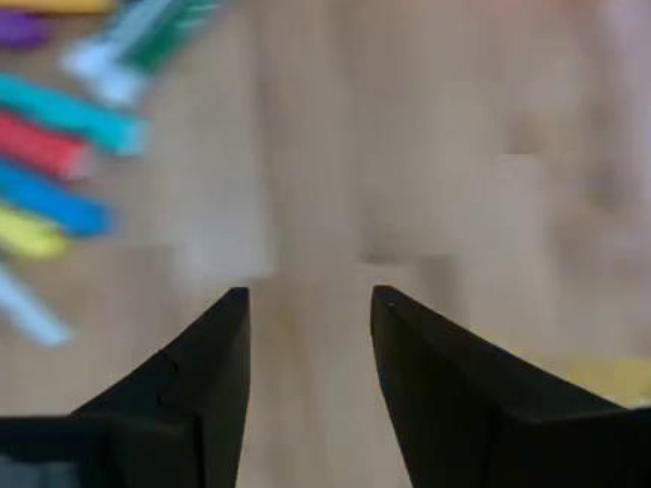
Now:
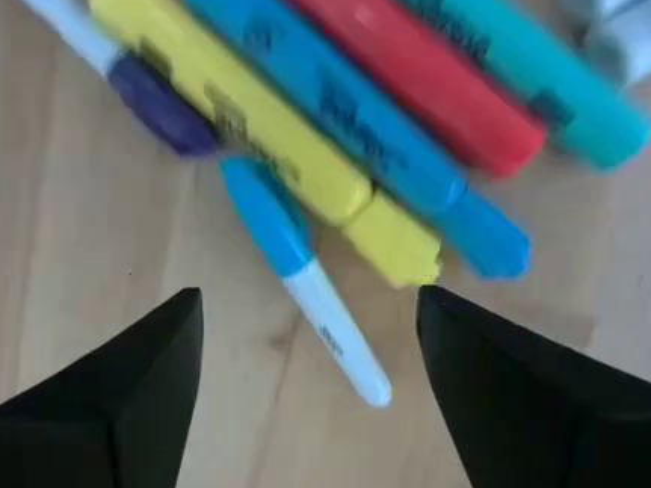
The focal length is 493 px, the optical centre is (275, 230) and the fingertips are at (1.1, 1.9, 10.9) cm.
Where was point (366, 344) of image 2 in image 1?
[42, 303]
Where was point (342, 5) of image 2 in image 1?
out of view
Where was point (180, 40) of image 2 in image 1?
out of view
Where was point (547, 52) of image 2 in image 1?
[62, 105]
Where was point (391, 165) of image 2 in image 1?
[7, 194]
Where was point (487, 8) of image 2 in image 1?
[25, 94]
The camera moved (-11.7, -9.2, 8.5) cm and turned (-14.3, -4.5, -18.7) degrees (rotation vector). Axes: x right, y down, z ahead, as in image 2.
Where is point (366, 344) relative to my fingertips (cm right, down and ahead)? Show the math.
Same point in image 1: (42, 303)
Lens distortion: small
Corrected for the turn = (42, 303) rotated by (14.3, 4.5, 18.7) degrees = (94, 110)
Disparity in x = 94 - 366 = -272 px
Pixels from centre = 94 - 275 = -181 px
Depth = (focal length * move right - pixels from centre * move ahead) / disparity = (493 * (-11.7) - (-181) * 8.5) / (-272) = (-5768.1 - (-1538.5)) / (-272) = -4229.6 / (-272) = 15.6 cm
Right of the camera = (x - centre x) * depth / focal length = (366 - 275) * 15.6 / 493 = 2.9 cm
Down from the camera = (y - centre y) * depth / focal length = (344 - 230) * 15.6 / 493 = 3.6 cm
Offset = (right, down, depth) - fingertips = (2.9, 3.6, 15.6) - (1.1, 1.9, 10.9) = (1.8, 1.7, 4.7) cm
Between the fingers? no
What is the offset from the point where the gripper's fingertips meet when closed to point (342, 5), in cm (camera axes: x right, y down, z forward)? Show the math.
Same point in image 1: out of view, so can't triangulate
Depth by eye: about 12.6 cm
Right of the camera = (x - centre x) * depth / focal length = (342 - 275) * 12.6 / 493 = 1.7 cm
Down from the camera = (y - centre y) * depth / focal length = (5 - 230) * 12.6 / 493 = -5.8 cm
Offset = (right, down, depth) - fingertips = (1.7, -5.8, 12.6) - (1.1, 1.9, 10.9) = (0.6, -7.7, 1.7) cm
Between the fingers? no
